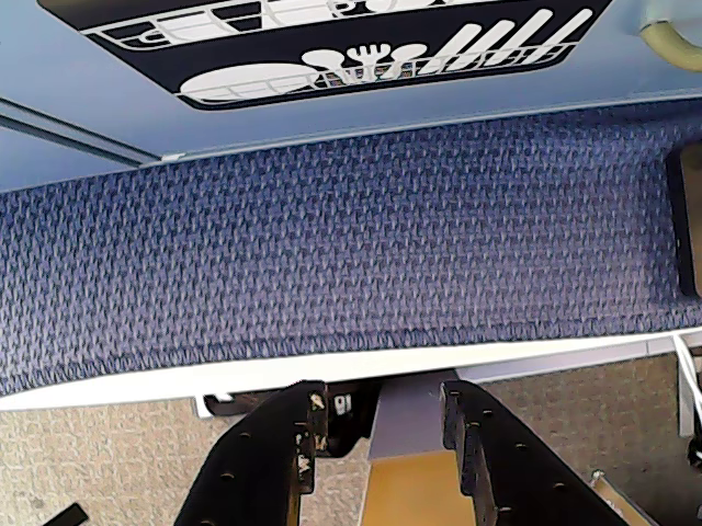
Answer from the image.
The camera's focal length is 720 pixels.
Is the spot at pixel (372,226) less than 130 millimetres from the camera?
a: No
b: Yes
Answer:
a
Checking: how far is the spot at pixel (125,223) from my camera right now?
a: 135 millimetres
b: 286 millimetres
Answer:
b
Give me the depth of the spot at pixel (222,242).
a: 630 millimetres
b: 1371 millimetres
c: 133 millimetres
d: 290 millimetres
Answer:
d
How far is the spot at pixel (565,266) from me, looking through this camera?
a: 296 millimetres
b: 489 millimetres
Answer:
a
